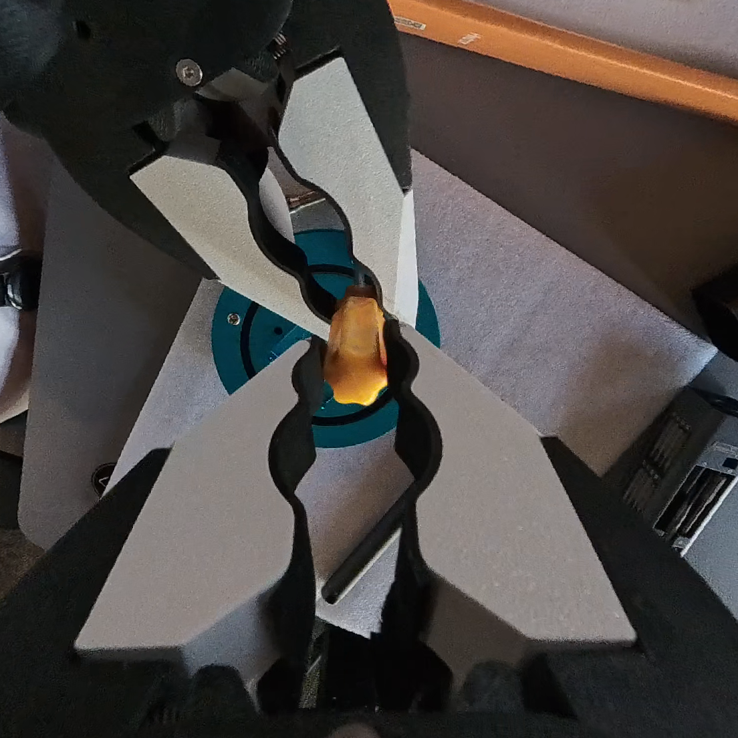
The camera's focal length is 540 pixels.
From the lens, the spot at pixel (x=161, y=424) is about 34.0 cm away.
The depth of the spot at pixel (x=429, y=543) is 7.5 cm.
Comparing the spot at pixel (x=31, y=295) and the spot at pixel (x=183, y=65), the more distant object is the spot at pixel (x=31, y=295).
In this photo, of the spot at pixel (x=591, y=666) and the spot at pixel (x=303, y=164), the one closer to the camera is the spot at pixel (x=591, y=666).
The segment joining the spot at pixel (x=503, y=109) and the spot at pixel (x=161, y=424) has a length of 26.6 cm.
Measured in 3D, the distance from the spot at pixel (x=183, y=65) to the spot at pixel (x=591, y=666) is 14.1 cm.
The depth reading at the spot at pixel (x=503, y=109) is 27.3 cm.
